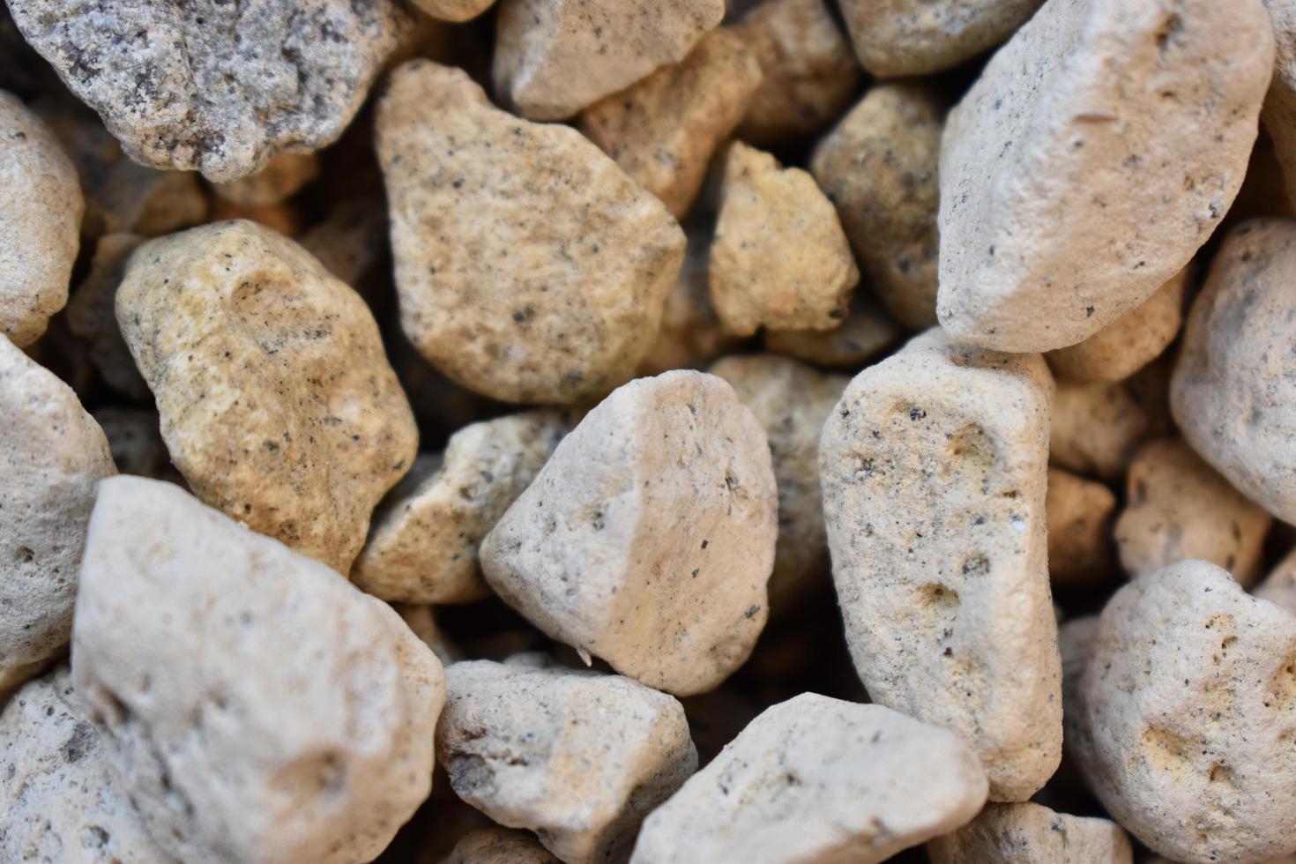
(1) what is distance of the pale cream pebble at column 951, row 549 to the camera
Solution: 8.2 cm
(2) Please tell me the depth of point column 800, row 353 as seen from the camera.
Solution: 10.0 cm
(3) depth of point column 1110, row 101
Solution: 7.5 cm
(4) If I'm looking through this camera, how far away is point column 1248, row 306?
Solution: 8.9 cm
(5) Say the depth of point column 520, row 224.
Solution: 9.1 cm
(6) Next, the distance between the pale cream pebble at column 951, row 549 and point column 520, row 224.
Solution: 3.1 cm
